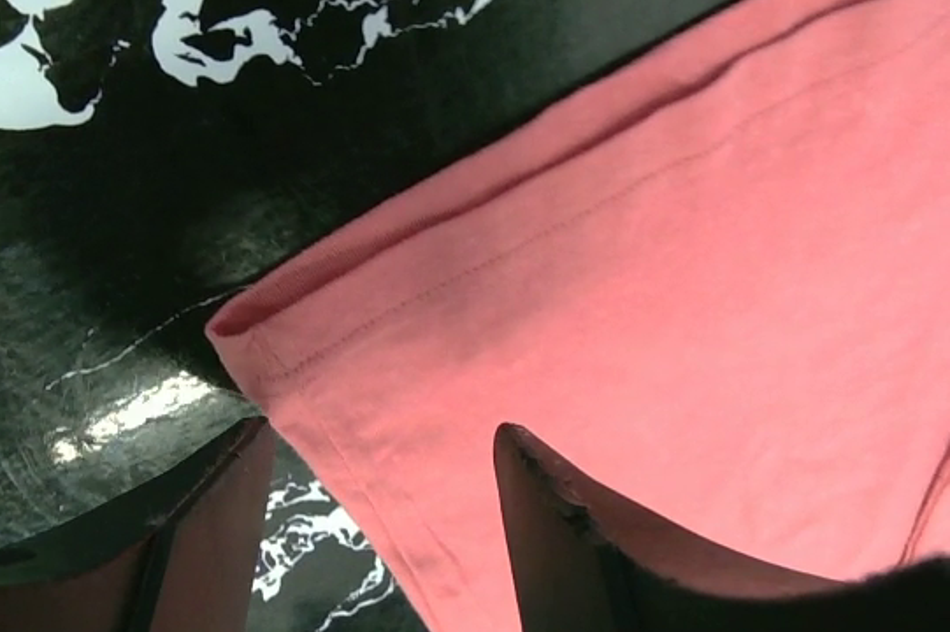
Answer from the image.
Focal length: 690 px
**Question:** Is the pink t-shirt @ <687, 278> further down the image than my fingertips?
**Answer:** No.

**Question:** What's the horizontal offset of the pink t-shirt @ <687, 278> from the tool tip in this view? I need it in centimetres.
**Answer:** 8.0 cm to the right.

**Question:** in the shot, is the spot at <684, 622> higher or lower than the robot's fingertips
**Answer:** Lower.

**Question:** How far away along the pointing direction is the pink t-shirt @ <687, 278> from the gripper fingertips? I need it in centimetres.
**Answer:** 5.0 cm.

